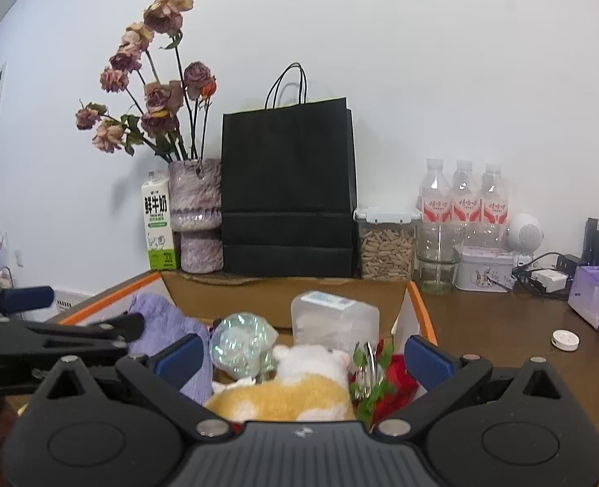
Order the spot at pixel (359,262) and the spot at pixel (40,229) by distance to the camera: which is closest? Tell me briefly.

Closer: the spot at pixel (359,262)

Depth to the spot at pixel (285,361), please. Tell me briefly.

Roughly 23.1 centimeters from the viewpoint.

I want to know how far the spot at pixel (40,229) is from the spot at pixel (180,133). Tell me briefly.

The distance is about 94.9 centimeters.

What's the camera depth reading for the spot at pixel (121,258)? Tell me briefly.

That's 86.1 centimeters.

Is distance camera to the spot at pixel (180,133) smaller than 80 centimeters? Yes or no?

yes

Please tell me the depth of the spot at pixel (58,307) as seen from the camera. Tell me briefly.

Roughly 104.1 centimeters from the viewpoint.

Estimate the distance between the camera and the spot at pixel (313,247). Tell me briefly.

Roughly 55.8 centimeters from the viewpoint.

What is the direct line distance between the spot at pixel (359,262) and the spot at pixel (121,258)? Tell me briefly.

Somewhere around 73.4 centimeters.

